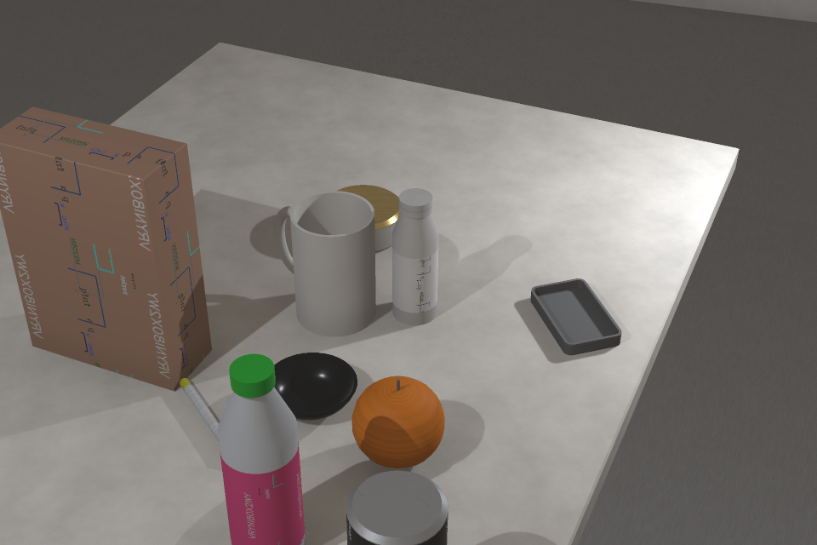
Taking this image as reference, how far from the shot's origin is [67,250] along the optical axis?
0.98 meters

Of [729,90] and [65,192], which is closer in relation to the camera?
[65,192]

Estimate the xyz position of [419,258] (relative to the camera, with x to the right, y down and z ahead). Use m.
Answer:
(0.010, -0.013, 1.062)

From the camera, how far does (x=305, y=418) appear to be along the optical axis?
0.98 meters

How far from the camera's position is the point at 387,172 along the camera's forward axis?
1.33 meters

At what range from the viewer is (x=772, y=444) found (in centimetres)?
207.5

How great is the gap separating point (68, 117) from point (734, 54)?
270.2 centimetres

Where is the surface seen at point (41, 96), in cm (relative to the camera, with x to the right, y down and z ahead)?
(-97.2, -46.5, 312.3)

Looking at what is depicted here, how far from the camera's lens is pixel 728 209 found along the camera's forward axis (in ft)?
8.83

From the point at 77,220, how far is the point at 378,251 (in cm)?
34.0

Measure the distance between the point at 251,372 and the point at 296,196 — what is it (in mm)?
528

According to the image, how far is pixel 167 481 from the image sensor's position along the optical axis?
943mm

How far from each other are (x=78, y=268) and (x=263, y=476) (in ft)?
0.96

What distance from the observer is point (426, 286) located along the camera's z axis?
3.554ft

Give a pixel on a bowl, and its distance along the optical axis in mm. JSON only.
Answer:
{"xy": [315, 384], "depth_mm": 1033}

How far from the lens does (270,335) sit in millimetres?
1093

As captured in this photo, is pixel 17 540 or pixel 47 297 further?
pixel 47 297

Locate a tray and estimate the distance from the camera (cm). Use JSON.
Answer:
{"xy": [575, 317], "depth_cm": 111.3}
